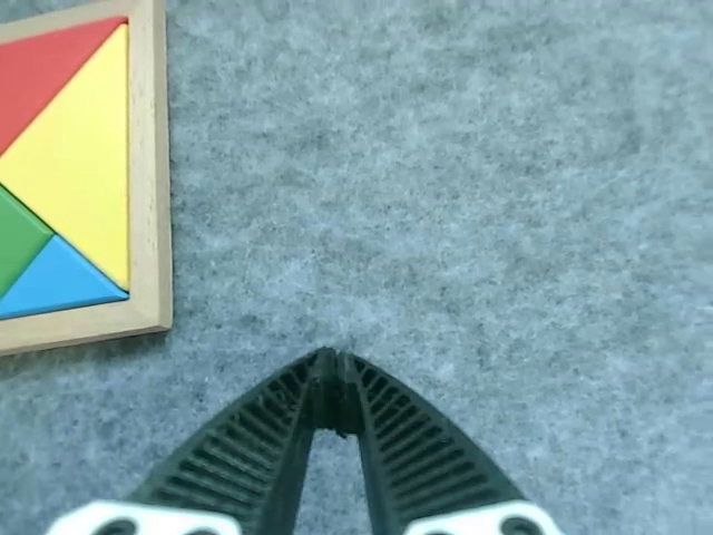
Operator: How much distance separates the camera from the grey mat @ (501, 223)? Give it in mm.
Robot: Approximately 148 millimetres.
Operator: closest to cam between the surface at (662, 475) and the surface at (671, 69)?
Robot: The surface at (662, 475).
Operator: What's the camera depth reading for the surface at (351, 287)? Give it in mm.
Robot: Approximately 149 millimetres.
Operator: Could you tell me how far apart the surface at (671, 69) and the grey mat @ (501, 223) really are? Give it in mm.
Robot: Approximately 69 millimetres.
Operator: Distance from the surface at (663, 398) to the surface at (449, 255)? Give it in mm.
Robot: Approximately 67 millimetres.
